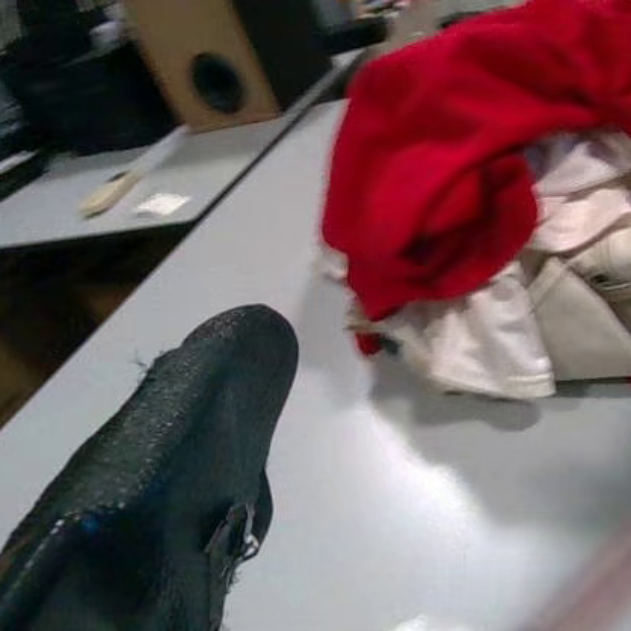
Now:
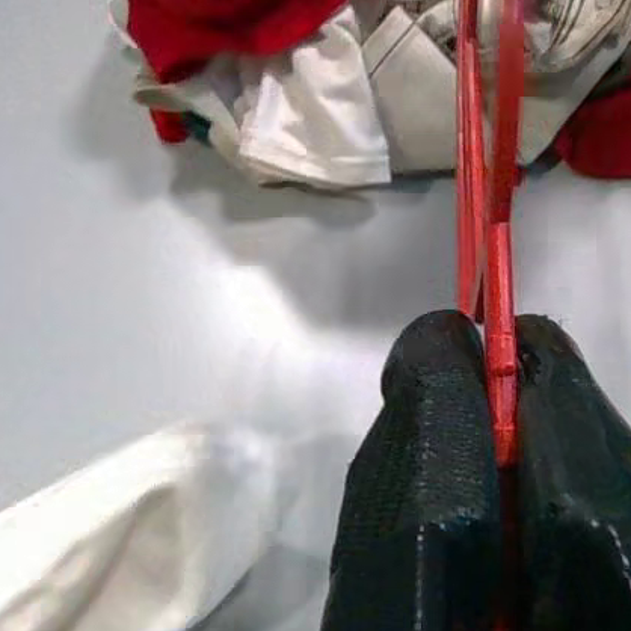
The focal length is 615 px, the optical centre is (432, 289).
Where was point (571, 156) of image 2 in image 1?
out of view
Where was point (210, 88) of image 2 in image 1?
[406, 321]
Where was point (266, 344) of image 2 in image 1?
[457, 537]
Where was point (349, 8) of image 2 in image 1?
[514, 263]
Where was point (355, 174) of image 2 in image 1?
[526, 390]
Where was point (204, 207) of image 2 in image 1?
[398, 411]
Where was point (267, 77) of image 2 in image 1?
[451, 314]
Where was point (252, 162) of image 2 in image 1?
[441, 379]
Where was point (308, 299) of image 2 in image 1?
[489, 496]
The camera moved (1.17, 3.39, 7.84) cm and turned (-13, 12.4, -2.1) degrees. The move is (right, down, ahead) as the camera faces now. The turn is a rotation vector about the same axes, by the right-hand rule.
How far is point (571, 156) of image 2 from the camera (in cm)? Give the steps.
Match in image 1: out of view, so can't triangulate
Depth by eye: about 35.9 cm
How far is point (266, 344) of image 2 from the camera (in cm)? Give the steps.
Match in image 1: (457, 537)
Lens distortion: small
With the camera's turn undone = (457, 537) rotated by (13, -12.4, 2.1) degrees = (319, 386)
Disparity in x = 319 - 266 = 53 px
Pixels from centre = 319 - 432 = -113 px
Depth = (focal length * move right - pixels from centre * move ahead) / disparity = (615 * 1.17 - (-113) * 7.84) / 53 = (719.55 - (-885.92)) / 53 = 1605.47 / 53 = 30.3 cm
